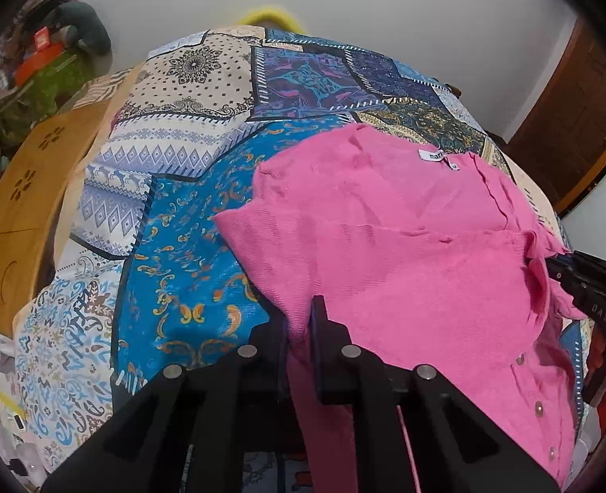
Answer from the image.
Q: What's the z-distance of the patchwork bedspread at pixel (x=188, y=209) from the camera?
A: around 9.7 in
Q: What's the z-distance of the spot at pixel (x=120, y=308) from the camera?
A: around 5.5 in
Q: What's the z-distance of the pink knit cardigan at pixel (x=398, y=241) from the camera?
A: around 5.3 in
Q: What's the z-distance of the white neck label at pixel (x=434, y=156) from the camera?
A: around 7.6 in
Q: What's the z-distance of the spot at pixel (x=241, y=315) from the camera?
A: around 4.7 in
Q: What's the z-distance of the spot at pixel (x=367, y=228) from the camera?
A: around 5.3 in
